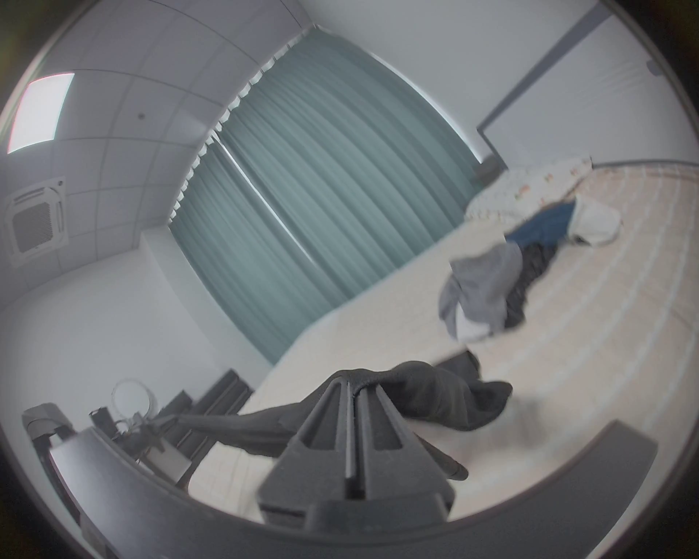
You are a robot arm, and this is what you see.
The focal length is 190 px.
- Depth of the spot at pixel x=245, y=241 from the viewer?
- 193.3 centimeters or so.
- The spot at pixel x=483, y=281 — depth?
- Roughly 32.6 centimeters.
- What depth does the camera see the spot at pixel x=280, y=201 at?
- Depth: 168.3 centimeters.
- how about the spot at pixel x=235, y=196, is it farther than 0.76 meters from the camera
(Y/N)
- Y
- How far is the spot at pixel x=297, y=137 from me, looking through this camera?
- 144.4 centimeters or so.
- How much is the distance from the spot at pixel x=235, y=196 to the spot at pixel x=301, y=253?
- They're about 101.4 centimeters apart.
